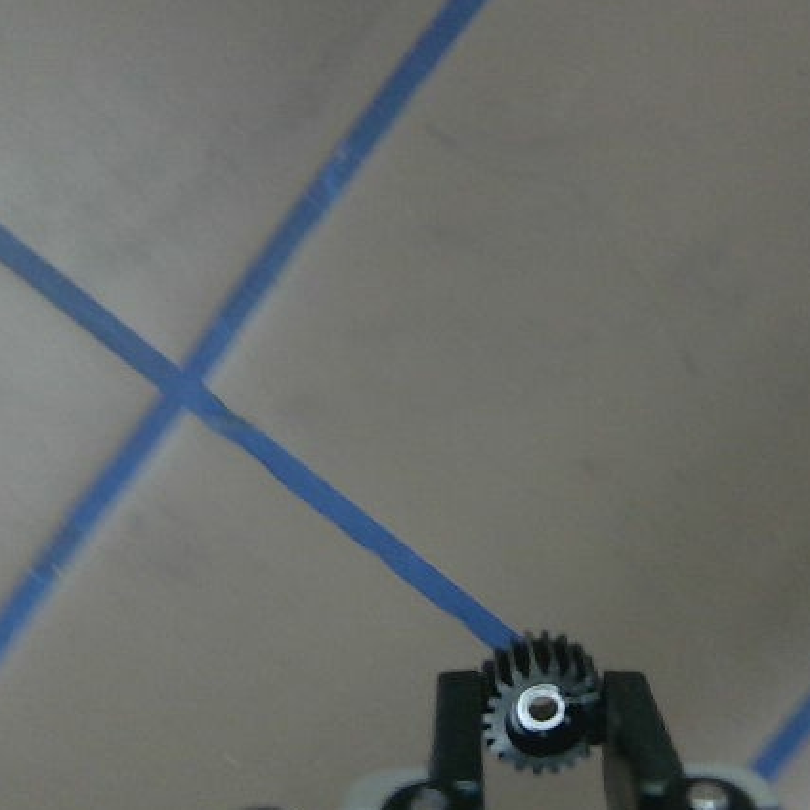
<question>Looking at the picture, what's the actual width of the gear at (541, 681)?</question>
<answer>Probably around 0.018 metres.</answer>
